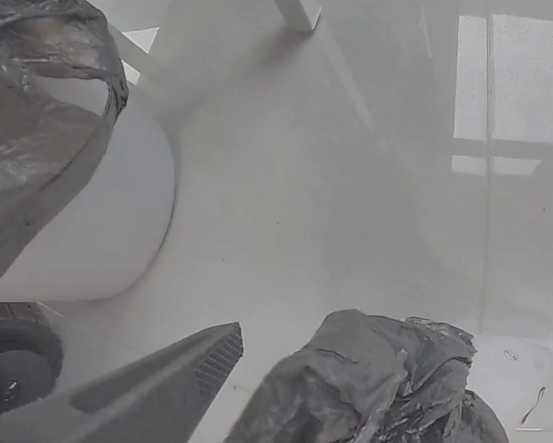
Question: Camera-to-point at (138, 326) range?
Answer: 31.2 cm.

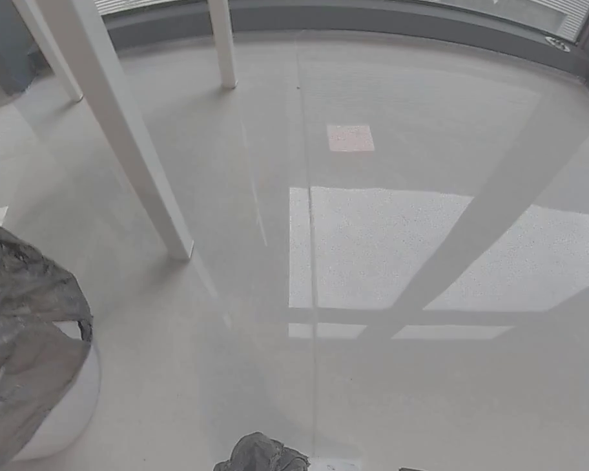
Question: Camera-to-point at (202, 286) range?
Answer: 37.9 cm.

